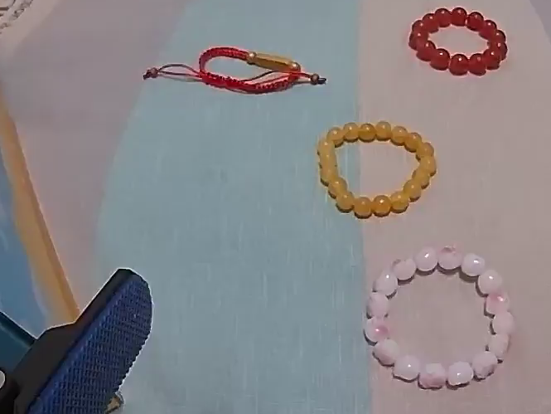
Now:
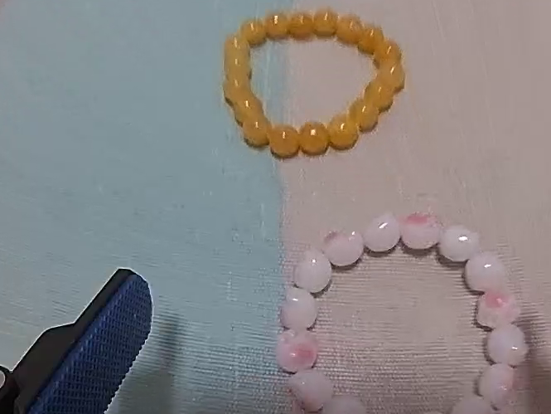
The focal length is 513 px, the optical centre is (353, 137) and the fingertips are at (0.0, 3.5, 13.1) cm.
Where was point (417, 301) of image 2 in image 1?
[448, 300]
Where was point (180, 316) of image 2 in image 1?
[299, 315]
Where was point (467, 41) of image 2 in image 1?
[476, 140]
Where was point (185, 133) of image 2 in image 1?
[296, 203]
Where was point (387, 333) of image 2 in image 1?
[431, 318]
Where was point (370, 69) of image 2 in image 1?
[414, 161]
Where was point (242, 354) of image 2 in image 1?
[342, 335]
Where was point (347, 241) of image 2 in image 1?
[406, 264]
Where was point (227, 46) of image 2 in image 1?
[319, 146]
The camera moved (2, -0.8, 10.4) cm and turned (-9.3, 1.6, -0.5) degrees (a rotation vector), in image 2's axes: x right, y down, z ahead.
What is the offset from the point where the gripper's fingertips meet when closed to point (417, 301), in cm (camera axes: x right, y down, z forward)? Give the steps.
Same point in image 1: (448, 300)
Lens distortion: too large to triangulate
Depth ≈ 14.6 cm
Right of the camera ≈ 1.9 cm
Down from the camera ≈ 4.8 cm
Offset = (right, down, depth) − fingertips = (1.9, 4.8, 14.6) − (0.0, 3.5, 13.1) = (1.9, 1.3, 1.5) cm
Between the fingers? maybe
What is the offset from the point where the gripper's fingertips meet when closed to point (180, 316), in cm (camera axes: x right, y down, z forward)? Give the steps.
Same point in image 1: (299, 315)
Lens distortion: too large to triangulate
Depth ≈ 14.1 cm
Right of the camera ≈ -5.2 cm
Down from the camera ≈ 5.4 cm
Offset = (right, down, depth) − fingertips = (-5.2, 5.4, 14.1) − (0.0, 3.5, 13.1) = (-5.2, 1.9, 1.0) cm
Between the fingers? no
